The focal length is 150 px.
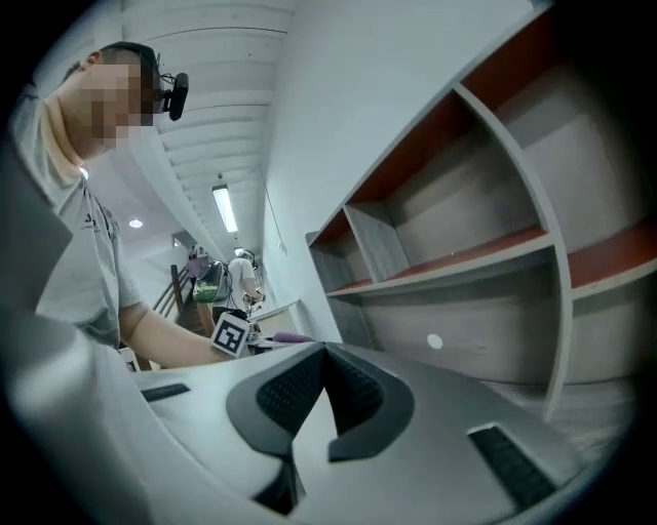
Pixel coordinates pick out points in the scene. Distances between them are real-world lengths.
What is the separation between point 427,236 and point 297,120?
3.006 feet

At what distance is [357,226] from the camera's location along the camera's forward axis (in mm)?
373

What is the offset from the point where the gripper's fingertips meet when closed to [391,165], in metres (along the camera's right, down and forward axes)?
(0.129, -0.239, 0.155)

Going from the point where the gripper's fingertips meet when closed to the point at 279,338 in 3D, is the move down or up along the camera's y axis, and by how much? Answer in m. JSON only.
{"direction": "down", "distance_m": 0.127}

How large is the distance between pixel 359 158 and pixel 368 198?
186 mm

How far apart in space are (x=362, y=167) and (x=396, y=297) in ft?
1.43

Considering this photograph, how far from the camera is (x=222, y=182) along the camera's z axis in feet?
5.66

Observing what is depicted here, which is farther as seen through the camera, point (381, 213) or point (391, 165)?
point (381, 213)

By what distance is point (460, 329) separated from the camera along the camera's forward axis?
0.30 metres

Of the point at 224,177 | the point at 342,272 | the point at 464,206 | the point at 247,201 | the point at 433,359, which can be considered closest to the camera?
the point at 464,206

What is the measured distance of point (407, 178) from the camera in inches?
12.89

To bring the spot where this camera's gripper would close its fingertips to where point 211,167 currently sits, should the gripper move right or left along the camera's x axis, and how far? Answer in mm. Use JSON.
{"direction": "left", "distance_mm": 1414}

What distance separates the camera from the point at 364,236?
0.37 m

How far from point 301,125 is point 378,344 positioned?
45.80 inches

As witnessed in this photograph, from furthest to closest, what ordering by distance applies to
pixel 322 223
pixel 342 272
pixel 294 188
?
pixel 294 188 > pixel 322 223 > pixel 342 272

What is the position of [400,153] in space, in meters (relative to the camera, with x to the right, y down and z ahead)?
(0.129, -0.193, 0.230)

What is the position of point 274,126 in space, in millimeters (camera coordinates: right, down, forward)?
(-435, -1082, 976)

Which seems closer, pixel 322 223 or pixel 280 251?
pixel 322 223

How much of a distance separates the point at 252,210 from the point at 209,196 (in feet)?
2.65

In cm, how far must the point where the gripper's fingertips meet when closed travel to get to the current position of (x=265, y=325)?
122.9

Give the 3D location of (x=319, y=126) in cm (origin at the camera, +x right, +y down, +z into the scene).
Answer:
(-4.0, -59.7, 56.0)

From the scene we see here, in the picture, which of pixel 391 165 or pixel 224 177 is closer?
pixel 391 165

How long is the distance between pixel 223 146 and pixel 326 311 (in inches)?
78.91

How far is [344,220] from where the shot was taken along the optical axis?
481mm

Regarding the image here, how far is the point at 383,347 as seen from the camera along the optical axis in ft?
1.96

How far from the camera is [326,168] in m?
0.62

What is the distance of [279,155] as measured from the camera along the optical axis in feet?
3.42
